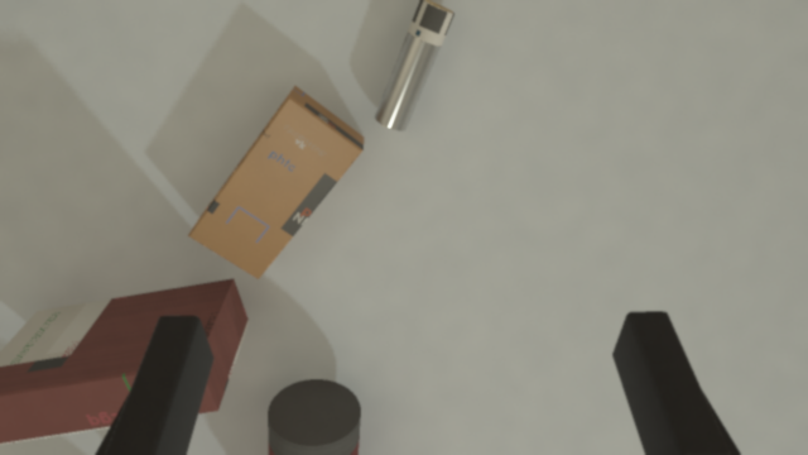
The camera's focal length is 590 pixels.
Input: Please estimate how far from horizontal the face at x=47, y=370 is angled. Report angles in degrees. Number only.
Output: 90
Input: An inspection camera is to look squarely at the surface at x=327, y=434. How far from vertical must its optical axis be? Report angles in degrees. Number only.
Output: 90
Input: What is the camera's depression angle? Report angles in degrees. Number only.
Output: 63
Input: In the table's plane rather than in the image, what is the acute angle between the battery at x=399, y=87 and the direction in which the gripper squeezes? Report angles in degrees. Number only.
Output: 67
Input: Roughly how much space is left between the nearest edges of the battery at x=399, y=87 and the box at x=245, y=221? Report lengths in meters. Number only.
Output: 0.011
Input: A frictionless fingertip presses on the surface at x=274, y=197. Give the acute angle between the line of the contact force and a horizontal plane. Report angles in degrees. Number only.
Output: 90
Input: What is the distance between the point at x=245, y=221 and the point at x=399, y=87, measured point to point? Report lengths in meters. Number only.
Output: 0.086
